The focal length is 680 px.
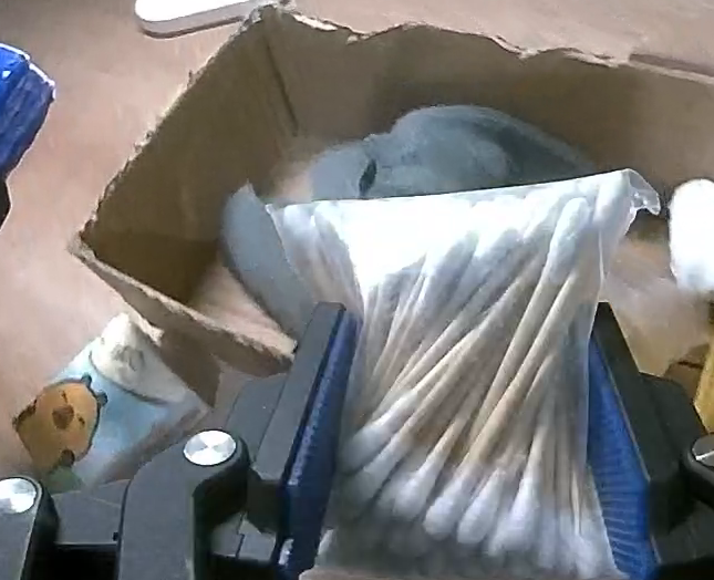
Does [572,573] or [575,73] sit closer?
[572,573]

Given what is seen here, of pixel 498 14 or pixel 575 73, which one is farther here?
pixel 498 14

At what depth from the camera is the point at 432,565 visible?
100 mm

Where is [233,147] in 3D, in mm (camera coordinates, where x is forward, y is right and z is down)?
(260, -49, -54)

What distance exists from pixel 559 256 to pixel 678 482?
4.7 cm

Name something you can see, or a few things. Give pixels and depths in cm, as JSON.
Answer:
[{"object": "grey cloth", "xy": [435, 148], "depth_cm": 22.4}, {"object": "cardboard box", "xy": [203, 127], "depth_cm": 24.3}]

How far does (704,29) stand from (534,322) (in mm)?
263

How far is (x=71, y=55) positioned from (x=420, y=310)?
354 millimetres

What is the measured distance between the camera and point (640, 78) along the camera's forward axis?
189mm

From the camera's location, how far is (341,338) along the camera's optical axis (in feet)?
0.368

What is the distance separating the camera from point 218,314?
256 mm

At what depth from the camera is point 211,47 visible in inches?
13.84

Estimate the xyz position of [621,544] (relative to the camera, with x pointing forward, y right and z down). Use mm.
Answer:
(81, 33, 35)

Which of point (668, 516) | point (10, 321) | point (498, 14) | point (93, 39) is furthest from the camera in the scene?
point (93, 39)

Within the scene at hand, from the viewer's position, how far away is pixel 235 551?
7.5 centimetres

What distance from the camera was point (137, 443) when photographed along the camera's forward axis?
0.702 feet

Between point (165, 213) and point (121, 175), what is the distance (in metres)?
0.027

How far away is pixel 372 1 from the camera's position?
0.347 m
